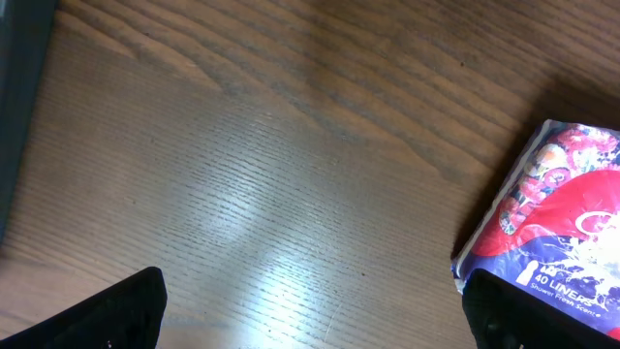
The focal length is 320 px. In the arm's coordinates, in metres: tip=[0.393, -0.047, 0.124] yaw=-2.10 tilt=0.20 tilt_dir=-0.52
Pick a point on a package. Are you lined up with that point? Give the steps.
Package: pixel (543, 242)
Spot straight below the gripper: (310, 176)
Error right in the picture ≈ 0.130 m
Error up in the picture ≈ -0.022 m
Picture right, in the arm's axes = (cos(yaw), sin(yaw)) = (cos(-2.10), sin(-2.10)) = (-0.505, -0.863)
Picture up, in the arm's axes = (-sin(yaw), cos(yaw)) = (0.863, -0.505)
Move = error right × picture right + error up × picture up = 0.130 × (-0.505, -0.863) + (-0.022) × (0.863, -0.505) = (-0.085, -0.101) m
New position = tip + move = (0.393, -0.047) + (-0.085, -0.101) = (0.308, -0.148) m
Distance to move = √((-0.085)² + (-0.101)²) = 0.132 m
Lined up (within 0.02 m)? 0.132 ≥ 0.02, so no
